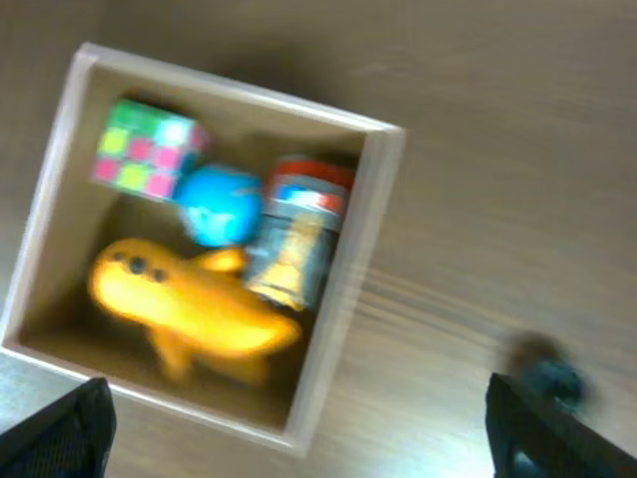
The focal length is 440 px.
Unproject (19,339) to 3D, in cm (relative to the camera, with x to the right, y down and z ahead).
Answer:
(-18.2, 6.1, 25.6)

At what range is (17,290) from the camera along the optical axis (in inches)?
9.77

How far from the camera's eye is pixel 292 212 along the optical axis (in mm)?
272

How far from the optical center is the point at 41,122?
35.2cm

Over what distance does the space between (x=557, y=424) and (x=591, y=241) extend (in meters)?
0.319

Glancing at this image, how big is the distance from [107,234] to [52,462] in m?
0.289

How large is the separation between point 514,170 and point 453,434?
0.206 meters

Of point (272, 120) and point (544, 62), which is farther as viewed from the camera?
point (544, 62)

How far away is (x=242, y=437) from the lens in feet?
1.125

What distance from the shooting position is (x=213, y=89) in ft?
0.825

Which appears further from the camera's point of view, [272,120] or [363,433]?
[363,433]

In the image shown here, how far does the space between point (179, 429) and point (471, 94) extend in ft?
1.140

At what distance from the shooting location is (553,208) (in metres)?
0.345

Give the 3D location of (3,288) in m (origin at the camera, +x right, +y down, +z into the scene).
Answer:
(-0.263, 0.042, 0.349)

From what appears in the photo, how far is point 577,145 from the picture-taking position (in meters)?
0.346

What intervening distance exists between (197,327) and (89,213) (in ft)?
0.372

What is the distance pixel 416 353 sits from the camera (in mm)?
343

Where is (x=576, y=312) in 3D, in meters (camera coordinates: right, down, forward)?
(0.192, 0.055, 0.343)

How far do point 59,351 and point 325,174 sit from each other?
0.665 feet

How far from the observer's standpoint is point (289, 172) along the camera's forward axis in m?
0.300

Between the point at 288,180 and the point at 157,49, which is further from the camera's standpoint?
the point at 157,49
